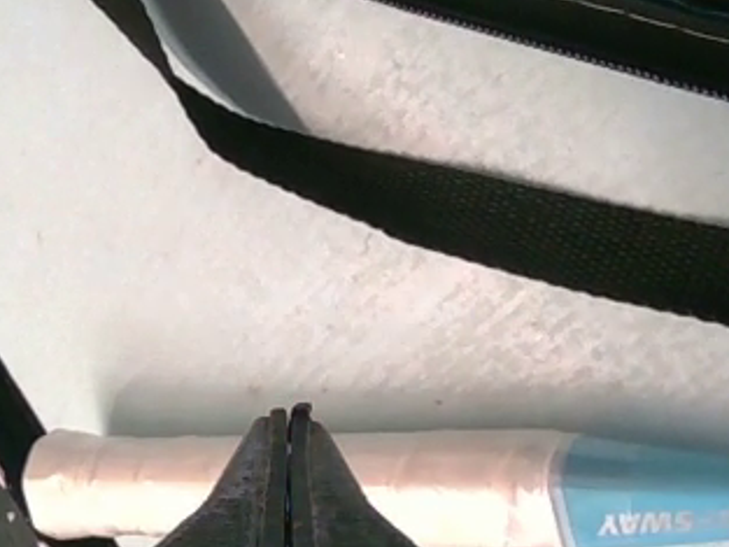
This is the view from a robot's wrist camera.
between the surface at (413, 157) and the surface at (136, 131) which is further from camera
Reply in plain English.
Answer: The more distant is the surface at (136, 131).
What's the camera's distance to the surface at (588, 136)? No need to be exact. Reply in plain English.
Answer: Somewhere near 194 mm.
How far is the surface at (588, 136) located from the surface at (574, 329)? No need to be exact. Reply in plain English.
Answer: They're about 39 mm apart.
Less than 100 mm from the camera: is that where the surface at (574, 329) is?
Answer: no
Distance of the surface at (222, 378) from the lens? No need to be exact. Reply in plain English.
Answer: I'd say 264 mm.
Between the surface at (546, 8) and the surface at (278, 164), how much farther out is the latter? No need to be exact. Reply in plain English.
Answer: Something like 43 mm.
